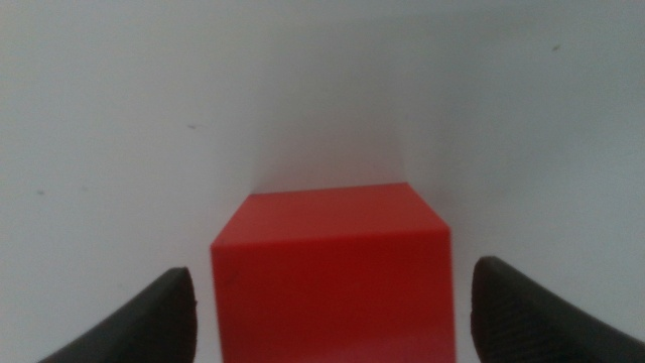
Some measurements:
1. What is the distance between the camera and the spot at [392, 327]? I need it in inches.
3.9
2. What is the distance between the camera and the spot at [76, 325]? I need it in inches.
6.1
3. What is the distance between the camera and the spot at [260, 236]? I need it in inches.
3.9
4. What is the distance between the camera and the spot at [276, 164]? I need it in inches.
5.8
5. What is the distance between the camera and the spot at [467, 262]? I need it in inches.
6.0
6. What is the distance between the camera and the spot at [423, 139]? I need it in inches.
5.8
